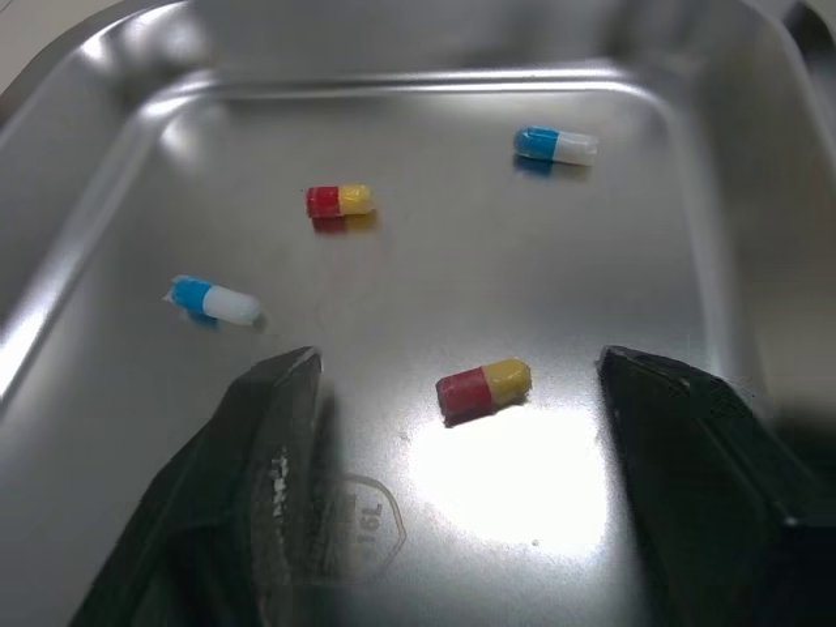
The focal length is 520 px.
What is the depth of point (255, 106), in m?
0.169
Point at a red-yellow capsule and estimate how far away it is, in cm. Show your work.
Location: (480, 391)
Opposite edges: (439, 403), (529, 376)
Apparent span = √((529 - 439)² + (403 - 376)²) = 94 px
Real span ≈ 1.9 cm
Distance = focal length · real span / apparent span = 520 · 1.9 / 94 = 10.5 cm
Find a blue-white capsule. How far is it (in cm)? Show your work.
Location: (536, 143)
Opposite edges: (515, 139), (595, 151)
Apparent span = √((595 - 515)² + (151 - 139)²) = 81 px
Real span ≈ 2.1 cm
Distance = focal length · real span / apparent span = 520 · 2.1 / 81 = 13.5 cm
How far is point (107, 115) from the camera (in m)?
0.160
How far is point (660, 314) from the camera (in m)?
0.112
